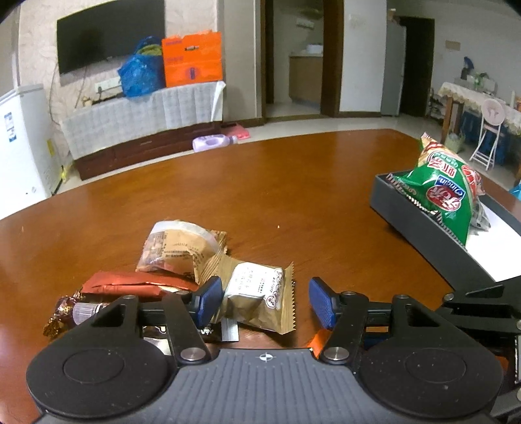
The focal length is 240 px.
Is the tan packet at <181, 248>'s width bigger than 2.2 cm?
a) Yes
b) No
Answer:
a
